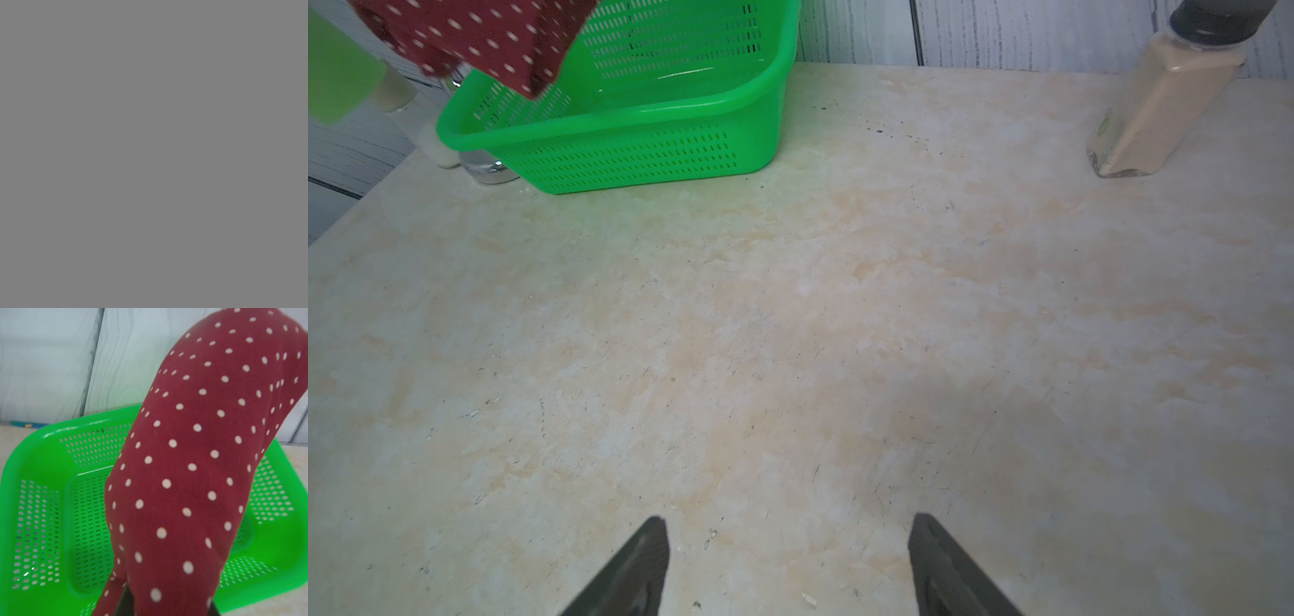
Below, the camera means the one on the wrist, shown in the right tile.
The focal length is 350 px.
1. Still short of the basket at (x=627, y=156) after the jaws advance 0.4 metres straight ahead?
no
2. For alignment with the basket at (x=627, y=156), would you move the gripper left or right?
left
